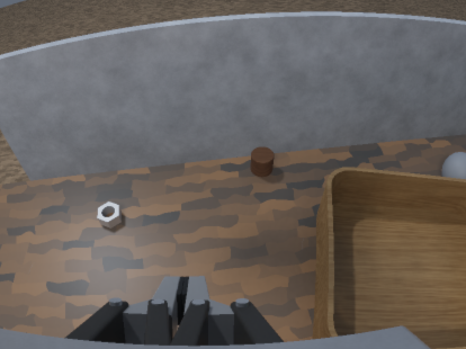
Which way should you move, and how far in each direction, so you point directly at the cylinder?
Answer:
right 93 millimetres, up 57 millimetres
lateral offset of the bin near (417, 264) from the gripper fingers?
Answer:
right 300 millimetres
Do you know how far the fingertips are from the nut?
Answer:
378 millimetres
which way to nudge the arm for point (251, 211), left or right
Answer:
right
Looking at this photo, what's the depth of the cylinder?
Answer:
511 millimetres
